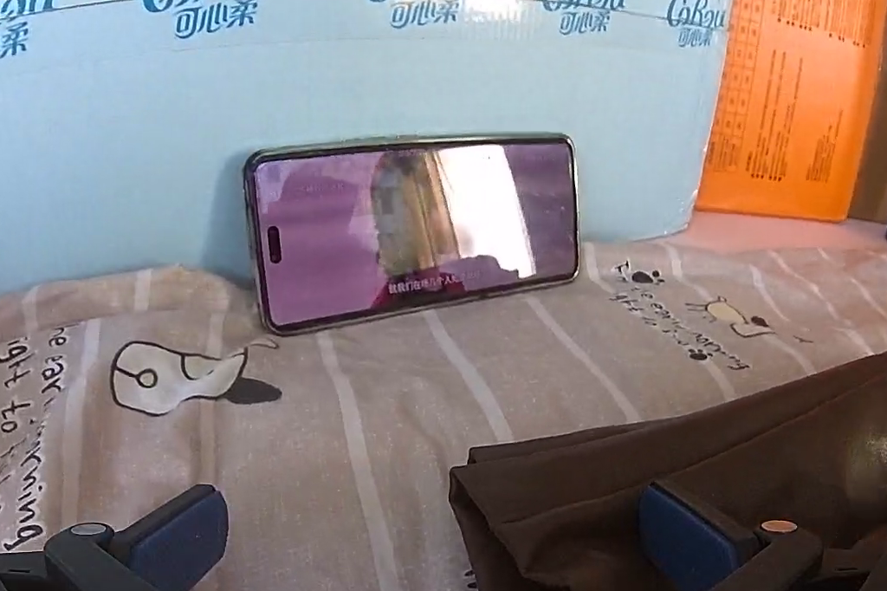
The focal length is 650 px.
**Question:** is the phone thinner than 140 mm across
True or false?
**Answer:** True

